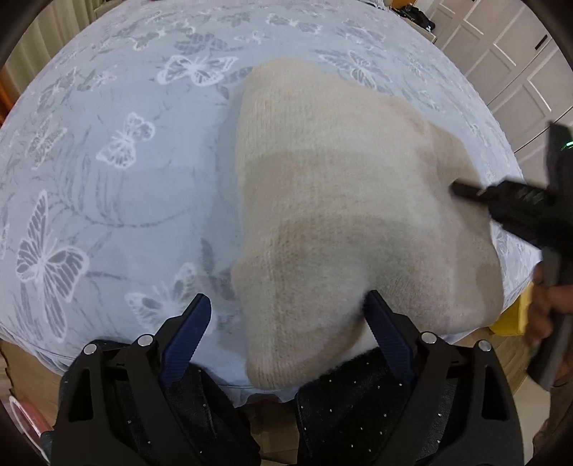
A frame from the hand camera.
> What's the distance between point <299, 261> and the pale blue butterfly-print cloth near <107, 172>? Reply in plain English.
Straight-line distance, point <299, 261> to the pale blue butterfly-print cloth near <107, 172>: 21.0 cm.
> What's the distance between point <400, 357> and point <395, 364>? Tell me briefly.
Straight-line distance, point <400, 357> to point <395, 364>: 0.6 cm.
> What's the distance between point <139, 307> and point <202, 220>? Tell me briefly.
Straight-line distance, point <139, 307> to point <202, 220>: 8.9 cm.
